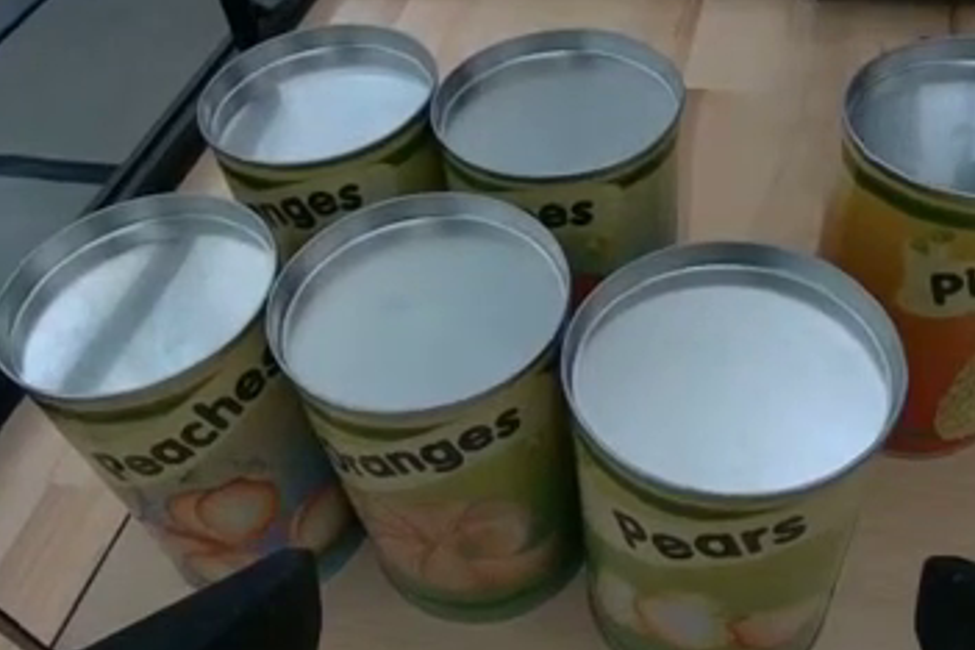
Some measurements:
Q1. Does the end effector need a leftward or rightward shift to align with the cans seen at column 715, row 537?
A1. Right.

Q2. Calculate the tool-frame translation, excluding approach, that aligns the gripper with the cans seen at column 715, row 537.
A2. Right by 0.8 in and down by 0.8 in.

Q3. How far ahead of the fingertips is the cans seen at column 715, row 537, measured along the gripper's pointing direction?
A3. 2.5 in.

